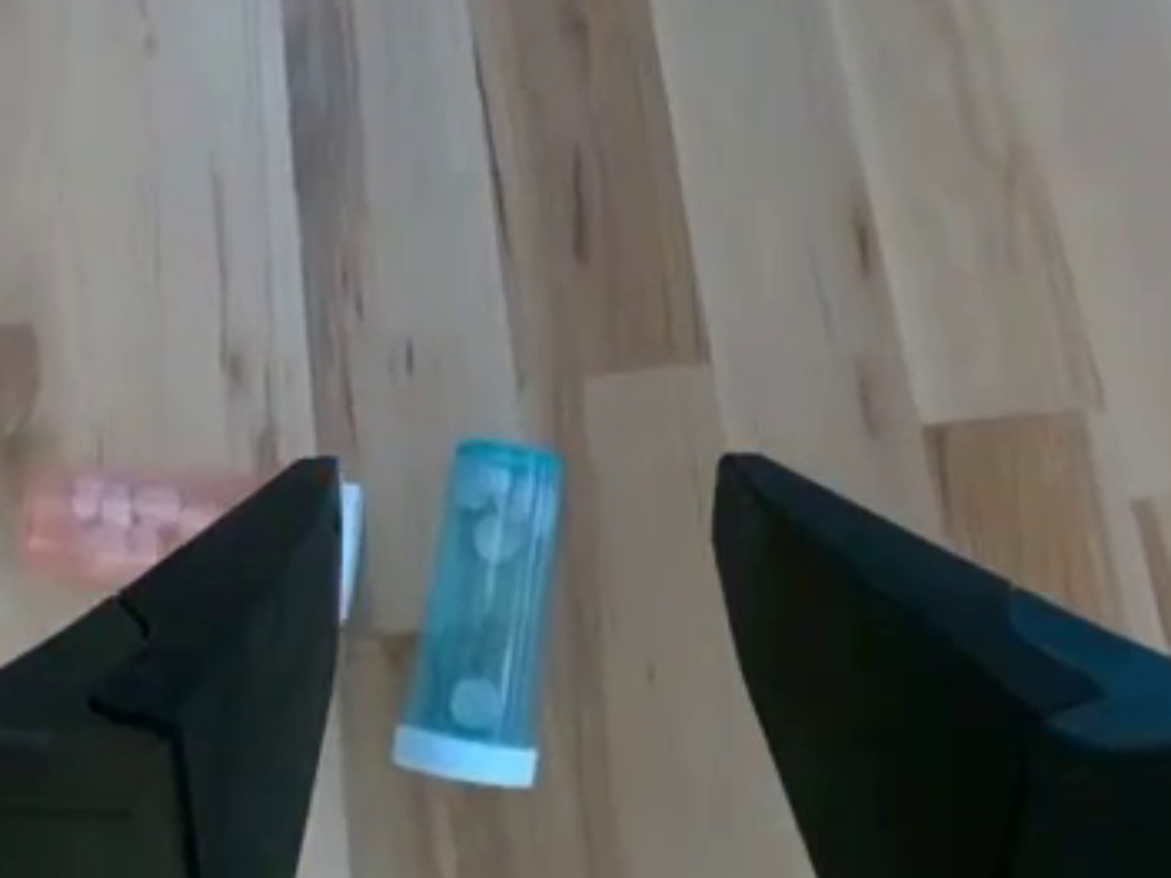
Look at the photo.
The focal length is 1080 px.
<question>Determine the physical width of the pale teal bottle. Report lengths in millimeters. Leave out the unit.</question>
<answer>23</answer>
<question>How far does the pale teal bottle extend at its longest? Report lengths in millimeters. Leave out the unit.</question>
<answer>63</answer>
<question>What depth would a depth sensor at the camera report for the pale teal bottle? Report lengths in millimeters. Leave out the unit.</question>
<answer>197</answer>
